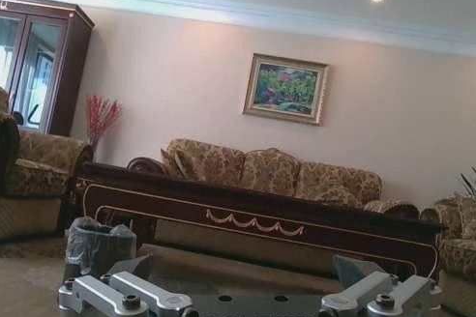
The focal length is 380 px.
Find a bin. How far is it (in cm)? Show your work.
Location: (98, 244)
Endpoints: (66, 247), (135, 247)
Apparent size = 135 - 66 = 69 px
Real size ~ 23.3 cm
Distance from the camera = focal length * real size / apparent size = 380 * 23.3 / 69 = 128.3 cm
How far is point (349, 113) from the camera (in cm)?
386.5
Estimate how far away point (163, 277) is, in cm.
193.1
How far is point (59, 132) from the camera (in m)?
3.85
